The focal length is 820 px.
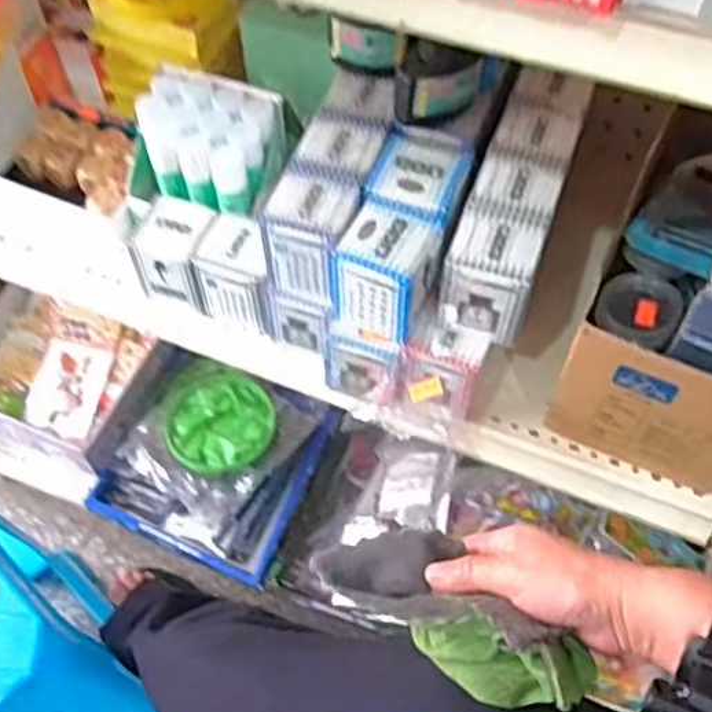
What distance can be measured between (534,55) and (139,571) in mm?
931

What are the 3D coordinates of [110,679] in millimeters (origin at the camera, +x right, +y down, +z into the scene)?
(-243, 320, 759)

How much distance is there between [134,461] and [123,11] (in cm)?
49.4

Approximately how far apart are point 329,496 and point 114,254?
456 millimetres

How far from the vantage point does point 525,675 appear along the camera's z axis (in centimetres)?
46.9

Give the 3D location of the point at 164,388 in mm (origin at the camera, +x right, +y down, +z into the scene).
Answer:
(-262, 47, 1110)

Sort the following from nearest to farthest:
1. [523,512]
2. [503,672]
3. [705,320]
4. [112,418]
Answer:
[503,672] → [705,320] → [523,512] → [112,418]

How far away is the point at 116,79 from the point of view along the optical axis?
0.797m

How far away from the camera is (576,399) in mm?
565

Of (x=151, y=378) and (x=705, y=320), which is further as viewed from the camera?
(x=151, y=378)

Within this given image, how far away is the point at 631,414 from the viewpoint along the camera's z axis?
0.547 metres

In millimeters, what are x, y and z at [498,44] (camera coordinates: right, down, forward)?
(60, -131, 382)

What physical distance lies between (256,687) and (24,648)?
0.690 ft

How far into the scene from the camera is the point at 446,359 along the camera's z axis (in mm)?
573

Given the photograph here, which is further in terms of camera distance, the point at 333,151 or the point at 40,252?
the point at 40,252

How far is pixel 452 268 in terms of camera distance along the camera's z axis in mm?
540

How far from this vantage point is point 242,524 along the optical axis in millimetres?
1002

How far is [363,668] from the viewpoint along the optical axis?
54.8cm

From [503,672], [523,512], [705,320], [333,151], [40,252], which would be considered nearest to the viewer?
[503,672]

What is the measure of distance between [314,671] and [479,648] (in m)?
0.140

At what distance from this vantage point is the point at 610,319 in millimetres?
593

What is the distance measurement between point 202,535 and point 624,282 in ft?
2.067

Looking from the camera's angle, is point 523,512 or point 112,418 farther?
point 112,418
